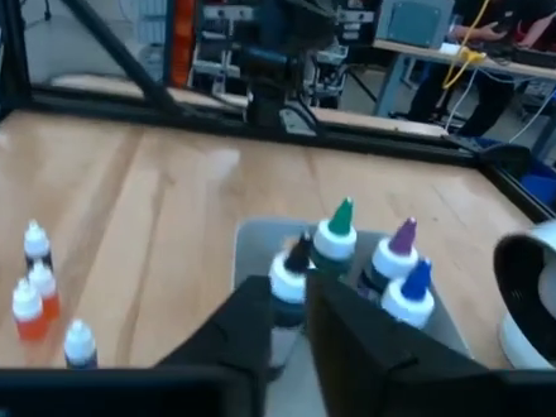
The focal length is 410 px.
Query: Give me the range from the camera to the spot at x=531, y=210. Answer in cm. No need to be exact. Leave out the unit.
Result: 57
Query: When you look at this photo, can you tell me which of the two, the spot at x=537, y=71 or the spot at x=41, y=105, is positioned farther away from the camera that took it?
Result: spot at x=537, y=71
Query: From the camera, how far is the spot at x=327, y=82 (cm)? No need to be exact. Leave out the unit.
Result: 217
